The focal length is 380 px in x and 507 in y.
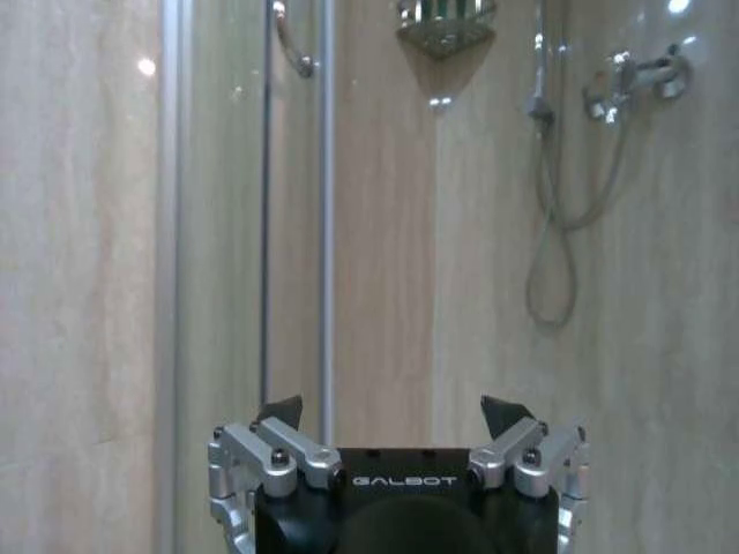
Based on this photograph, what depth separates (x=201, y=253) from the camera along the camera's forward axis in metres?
0.771

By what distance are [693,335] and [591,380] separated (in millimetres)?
223

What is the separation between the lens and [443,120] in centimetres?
131.2

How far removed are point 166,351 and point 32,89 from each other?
387 millimetres

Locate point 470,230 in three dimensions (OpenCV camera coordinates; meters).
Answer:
(0.307, -0.127, 1.223)

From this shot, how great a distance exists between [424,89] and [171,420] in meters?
1.052

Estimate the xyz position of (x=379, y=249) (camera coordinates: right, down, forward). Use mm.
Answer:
(12, -75, 1154)

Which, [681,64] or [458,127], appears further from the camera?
[458,127]

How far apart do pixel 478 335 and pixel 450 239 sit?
25.8 cm

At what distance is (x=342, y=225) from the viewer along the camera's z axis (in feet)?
3.466

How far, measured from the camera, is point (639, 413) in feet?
2.916

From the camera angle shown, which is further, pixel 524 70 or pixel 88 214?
pixel 524 70

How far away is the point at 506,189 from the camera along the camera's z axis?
1136 millimetres

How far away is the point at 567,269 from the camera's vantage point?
100.8cm

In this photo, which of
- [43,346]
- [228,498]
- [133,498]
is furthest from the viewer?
[133,498]

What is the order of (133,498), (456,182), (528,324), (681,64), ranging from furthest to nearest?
(456,182), (528,324), (681,64), (133,498)

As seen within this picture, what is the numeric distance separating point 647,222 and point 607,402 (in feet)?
1.110

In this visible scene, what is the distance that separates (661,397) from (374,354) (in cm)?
71.5

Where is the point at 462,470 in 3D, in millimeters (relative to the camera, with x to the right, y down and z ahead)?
(33, 53, 142)

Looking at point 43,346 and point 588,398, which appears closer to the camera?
point 43,346

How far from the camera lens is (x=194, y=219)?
29.89 inches

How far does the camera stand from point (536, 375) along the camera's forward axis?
3.485ft

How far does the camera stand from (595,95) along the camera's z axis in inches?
37.62
